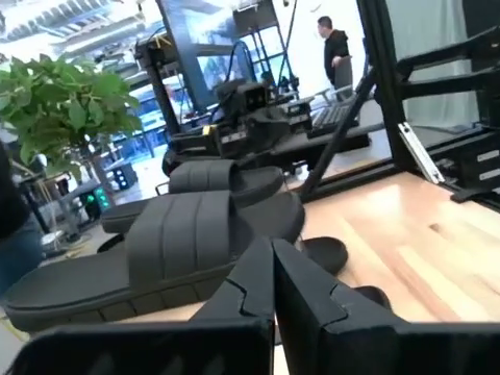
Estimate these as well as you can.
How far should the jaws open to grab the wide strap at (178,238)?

7.5 centimeters.

